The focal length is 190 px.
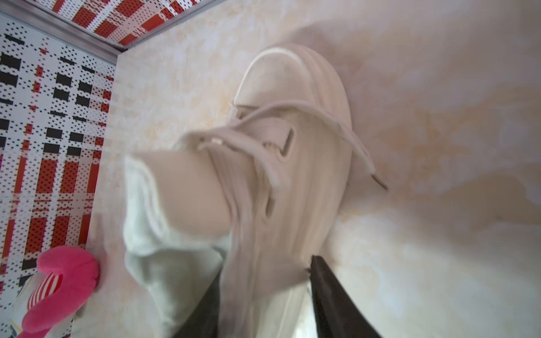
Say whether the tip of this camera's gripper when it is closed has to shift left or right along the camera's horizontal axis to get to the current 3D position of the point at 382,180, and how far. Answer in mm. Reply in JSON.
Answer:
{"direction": "right", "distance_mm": 75}

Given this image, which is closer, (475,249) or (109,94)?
(475,249)

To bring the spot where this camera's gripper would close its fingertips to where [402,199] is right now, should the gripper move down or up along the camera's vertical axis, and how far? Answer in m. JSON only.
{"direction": "up", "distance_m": 0.030}

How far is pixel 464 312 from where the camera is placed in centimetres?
10.4

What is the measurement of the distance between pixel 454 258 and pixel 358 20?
167mm

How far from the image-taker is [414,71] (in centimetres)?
12.7

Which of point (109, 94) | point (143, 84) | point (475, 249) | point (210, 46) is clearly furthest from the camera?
point (109, 94)

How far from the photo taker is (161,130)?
294 mm

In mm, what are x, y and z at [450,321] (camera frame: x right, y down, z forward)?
(100, 82, 106)

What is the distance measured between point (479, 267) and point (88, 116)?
0.675 metres

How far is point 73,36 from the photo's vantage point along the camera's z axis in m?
0.405

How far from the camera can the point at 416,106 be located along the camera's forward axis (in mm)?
124

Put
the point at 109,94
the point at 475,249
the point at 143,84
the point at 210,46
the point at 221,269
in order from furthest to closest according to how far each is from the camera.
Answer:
the point at 109,94 > the point at 143,84 > the point at 210,46 > the point at 475,249 > the point at 221,269

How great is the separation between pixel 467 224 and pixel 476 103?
0.214 ft

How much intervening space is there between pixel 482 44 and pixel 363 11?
0.079 meters

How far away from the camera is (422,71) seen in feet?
0.408

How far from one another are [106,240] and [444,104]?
512 mm

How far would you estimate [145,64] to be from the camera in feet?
1.141

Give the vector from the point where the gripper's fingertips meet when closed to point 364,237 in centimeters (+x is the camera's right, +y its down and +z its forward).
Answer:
(6.4, -0.4, 3.8)

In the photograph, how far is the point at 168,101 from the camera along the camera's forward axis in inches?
11.45

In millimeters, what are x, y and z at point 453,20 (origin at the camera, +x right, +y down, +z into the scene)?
(114, -85, 119)

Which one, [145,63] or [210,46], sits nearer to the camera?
[210,46]

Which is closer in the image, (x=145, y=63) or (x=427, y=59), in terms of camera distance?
(x=427, y=59)

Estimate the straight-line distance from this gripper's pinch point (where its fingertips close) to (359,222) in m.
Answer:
0.075

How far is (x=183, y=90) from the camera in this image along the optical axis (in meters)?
0.273

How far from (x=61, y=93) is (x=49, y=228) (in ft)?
0.903

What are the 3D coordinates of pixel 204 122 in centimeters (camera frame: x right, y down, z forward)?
(-8.6, -5.2, 24.0)
